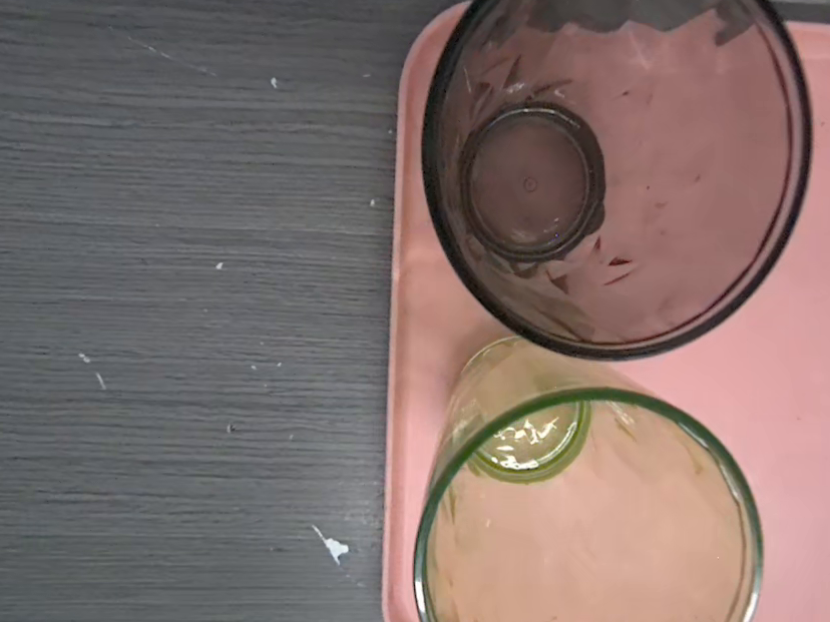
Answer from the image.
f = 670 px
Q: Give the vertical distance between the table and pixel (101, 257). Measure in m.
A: 0.000 m.
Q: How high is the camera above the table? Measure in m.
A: 0.286 m.
